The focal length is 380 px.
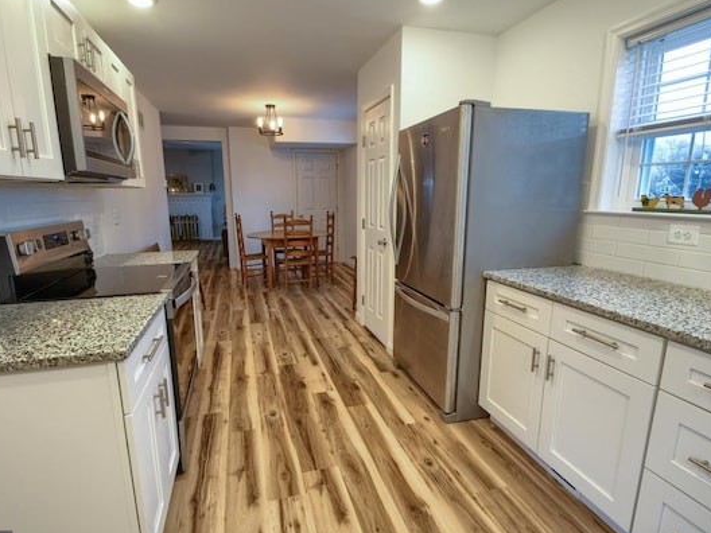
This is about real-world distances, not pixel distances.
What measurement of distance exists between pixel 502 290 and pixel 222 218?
9767mm

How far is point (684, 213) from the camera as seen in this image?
1.65 m

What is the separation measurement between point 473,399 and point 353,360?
40.6 inches

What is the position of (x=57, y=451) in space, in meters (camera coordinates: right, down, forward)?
(-0.82, 0.51, 1.01)

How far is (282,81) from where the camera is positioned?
375 centimetres

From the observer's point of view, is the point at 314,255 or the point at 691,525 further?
the point at 314,255

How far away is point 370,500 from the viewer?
157 centimetres

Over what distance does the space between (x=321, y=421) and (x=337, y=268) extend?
4.37 meters

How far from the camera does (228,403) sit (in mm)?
2286

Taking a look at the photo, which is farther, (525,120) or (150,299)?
(525,120)

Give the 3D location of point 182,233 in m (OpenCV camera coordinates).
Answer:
(-4.65, -0.88, 10.09)

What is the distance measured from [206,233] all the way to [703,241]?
10385 millimetres

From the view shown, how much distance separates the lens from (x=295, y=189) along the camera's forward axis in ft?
21.6

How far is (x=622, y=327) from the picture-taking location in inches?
50.3

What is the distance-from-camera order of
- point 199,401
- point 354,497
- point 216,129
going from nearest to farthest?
point 354,497 → point 199,401 → point 216,129

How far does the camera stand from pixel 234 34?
8.49 feet

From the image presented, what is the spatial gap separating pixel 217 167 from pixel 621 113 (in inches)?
385

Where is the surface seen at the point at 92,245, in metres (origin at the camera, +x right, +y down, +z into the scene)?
(-1.68, -0.13, 2.39)

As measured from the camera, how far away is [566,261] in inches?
82.0

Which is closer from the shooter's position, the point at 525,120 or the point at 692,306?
the point at 692,306

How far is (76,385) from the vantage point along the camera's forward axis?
1.00 metres

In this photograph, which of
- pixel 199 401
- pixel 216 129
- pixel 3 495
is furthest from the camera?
pixel 216 129

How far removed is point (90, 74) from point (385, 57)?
1.96m
